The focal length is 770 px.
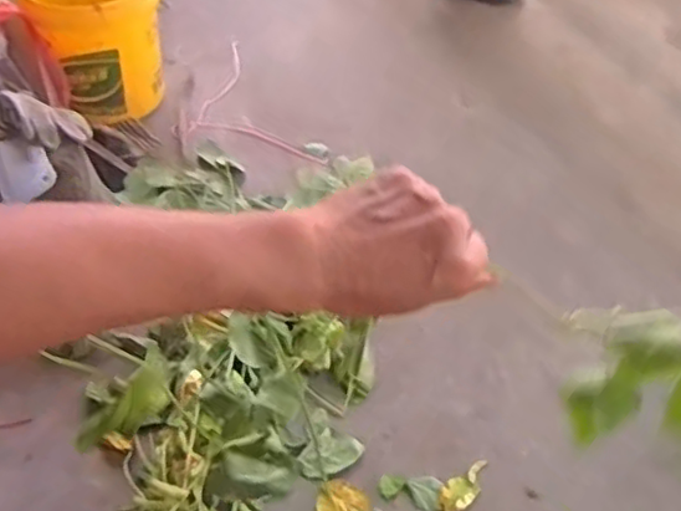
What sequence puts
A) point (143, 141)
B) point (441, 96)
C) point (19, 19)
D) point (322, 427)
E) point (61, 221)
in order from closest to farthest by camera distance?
point (61, 221), point (322, 427), point (19, 19), point (143, 141), point (441, 96)

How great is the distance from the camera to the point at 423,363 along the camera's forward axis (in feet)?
3.872

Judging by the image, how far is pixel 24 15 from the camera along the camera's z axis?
1.424 metres

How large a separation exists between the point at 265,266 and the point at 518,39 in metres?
1.686

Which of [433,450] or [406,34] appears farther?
[406,34]

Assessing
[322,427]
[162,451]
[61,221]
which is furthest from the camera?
[322,427]

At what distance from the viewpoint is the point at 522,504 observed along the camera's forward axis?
1.068 m

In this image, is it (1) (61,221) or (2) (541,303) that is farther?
(2) (541,303)

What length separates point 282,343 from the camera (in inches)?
46.16

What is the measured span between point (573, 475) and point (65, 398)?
75.3 cm

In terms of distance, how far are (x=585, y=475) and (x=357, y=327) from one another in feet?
1.882

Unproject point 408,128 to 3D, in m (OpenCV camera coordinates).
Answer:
(0.146, -0.273, 1.711)

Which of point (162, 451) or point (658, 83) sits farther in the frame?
point (658, 83)

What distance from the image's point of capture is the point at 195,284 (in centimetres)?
38.4

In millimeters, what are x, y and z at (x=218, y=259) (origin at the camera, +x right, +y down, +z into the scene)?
(-61, 2, 384)

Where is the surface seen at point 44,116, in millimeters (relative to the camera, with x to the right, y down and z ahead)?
(-466, -217, 1215)

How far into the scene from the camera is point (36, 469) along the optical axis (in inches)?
41.17

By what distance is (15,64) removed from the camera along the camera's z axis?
1.471 meters

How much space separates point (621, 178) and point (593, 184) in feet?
0.205

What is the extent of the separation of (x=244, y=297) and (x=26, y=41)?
4.135 feet

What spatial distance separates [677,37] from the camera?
75.44 inches

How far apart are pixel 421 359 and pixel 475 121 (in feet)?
2.308

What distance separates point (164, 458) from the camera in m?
1.008
